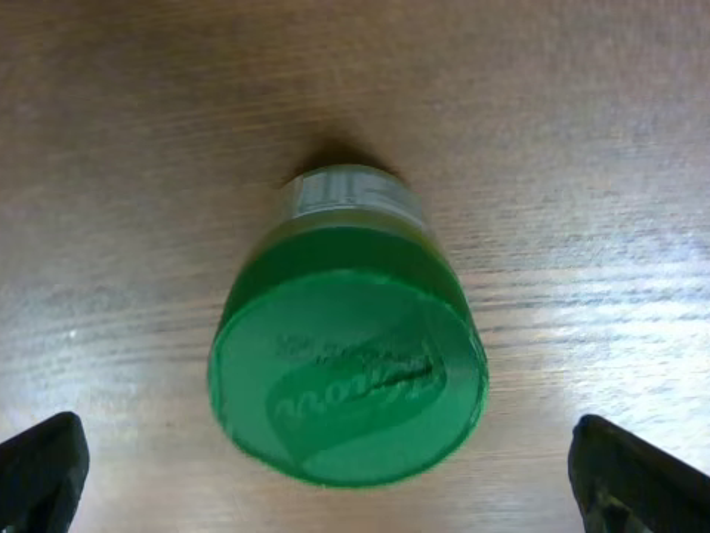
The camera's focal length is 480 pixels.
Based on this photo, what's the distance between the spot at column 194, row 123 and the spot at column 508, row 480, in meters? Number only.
0.224
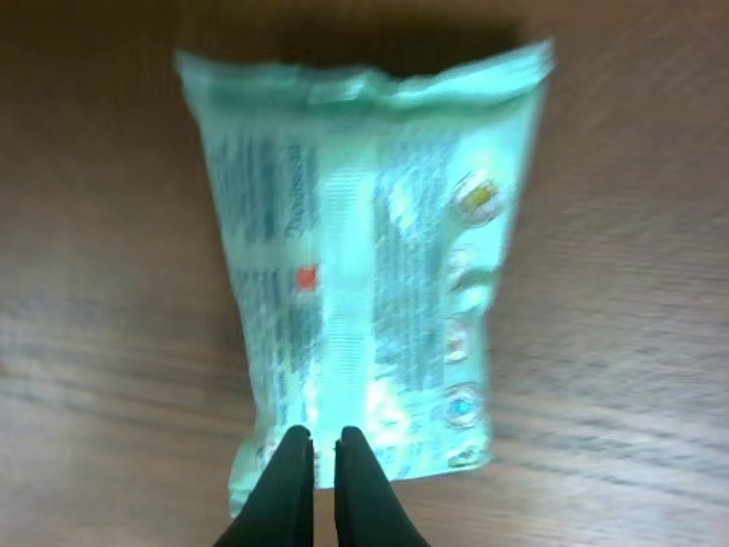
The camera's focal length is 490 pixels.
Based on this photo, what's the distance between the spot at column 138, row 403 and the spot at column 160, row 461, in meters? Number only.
0.026
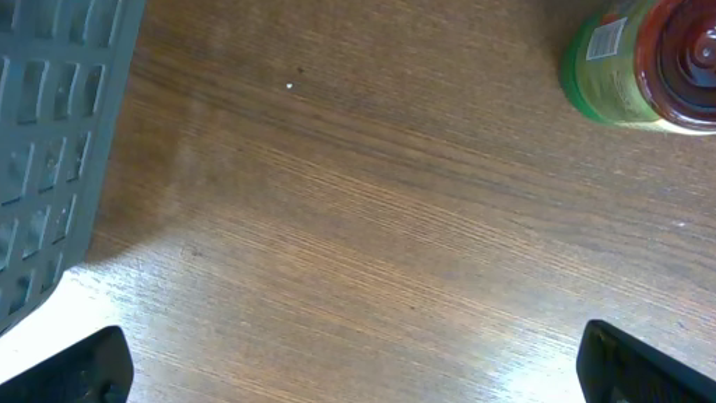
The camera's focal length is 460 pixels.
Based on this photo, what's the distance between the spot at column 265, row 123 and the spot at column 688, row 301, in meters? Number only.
0.282
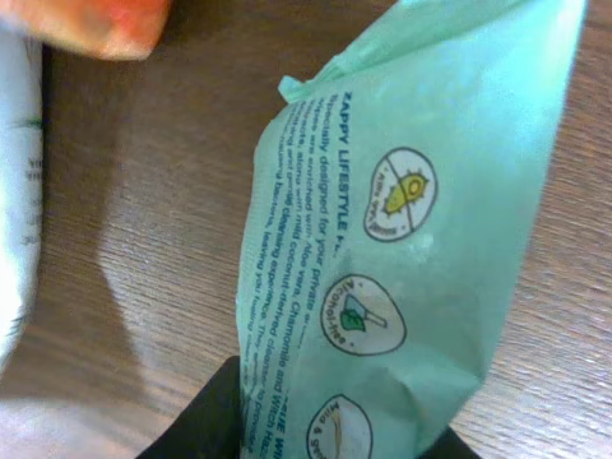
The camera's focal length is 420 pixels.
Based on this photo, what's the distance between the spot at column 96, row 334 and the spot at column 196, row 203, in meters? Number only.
0.061
